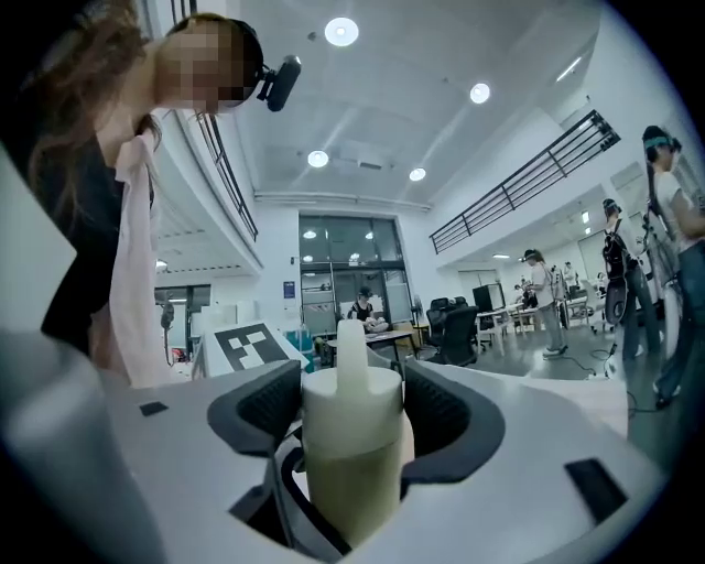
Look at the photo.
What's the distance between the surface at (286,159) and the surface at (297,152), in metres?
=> 0.38 m
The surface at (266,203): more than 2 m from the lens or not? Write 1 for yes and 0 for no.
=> 1
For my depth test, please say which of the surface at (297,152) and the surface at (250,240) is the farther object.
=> the surface at (297,152)
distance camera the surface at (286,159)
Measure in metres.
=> 3.84 m
